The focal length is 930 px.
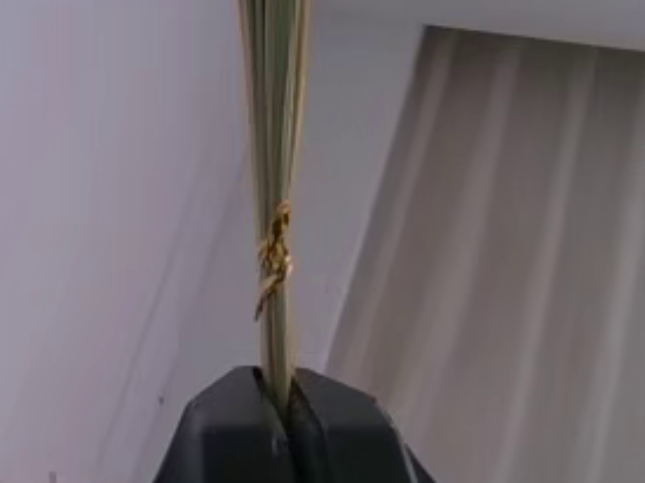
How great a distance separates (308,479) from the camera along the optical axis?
72 millimetres

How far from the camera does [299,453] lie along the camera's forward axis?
0.250ft

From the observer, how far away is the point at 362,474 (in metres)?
0.072

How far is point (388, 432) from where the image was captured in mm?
77
